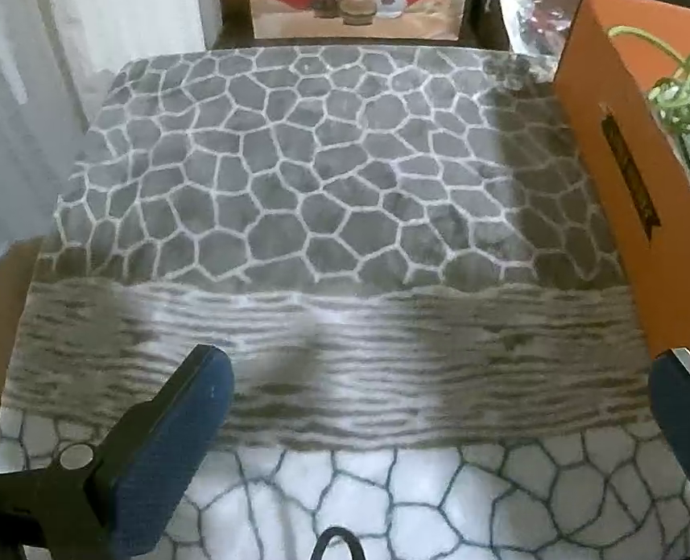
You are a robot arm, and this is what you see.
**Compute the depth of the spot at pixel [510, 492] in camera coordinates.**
208 mm

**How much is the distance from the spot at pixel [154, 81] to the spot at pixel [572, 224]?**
341 mm

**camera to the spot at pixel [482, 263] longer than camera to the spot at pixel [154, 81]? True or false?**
false

